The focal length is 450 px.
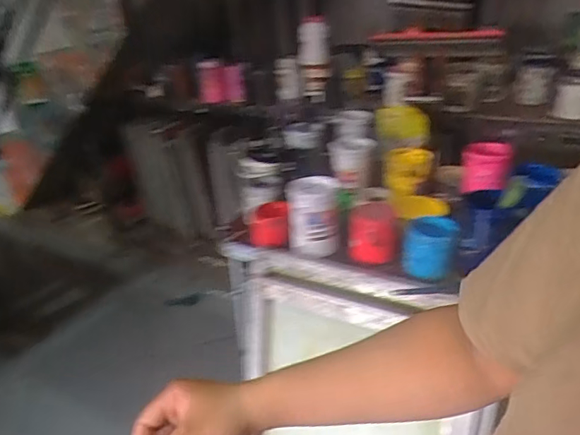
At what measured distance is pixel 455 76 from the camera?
1.485 metres

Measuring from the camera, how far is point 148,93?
2.017m

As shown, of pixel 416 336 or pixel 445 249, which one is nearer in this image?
pixel 416 336

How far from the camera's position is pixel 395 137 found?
1302mm

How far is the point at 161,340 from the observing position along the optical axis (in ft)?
6.432

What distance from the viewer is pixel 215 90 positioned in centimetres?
181.5

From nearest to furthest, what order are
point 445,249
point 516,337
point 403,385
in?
point 516,337 < point 403,385 < point 445,249

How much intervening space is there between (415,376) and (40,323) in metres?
1.933

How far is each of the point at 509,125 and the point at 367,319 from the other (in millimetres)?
872

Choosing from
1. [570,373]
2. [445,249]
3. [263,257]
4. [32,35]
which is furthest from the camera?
[32,35]

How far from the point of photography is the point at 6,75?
222.8 cm

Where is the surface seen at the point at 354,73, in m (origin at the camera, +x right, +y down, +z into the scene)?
(0.250, -0.552, 1.736)

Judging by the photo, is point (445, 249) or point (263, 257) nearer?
point (445, 249)

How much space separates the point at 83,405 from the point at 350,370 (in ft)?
5.027

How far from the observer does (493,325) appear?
1.066 feet

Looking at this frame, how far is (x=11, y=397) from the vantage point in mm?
1505

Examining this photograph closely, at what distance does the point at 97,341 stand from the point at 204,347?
0.452 m

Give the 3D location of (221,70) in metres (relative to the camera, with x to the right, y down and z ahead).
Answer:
(-0.260, -0.560, 1.717)

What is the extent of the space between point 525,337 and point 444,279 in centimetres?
55.0

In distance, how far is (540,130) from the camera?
4.476 ft

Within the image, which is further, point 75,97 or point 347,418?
point 75,97

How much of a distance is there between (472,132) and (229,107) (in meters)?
1.027

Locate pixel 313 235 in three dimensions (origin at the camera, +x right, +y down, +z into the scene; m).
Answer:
(0.049, 0.038, 0.945)
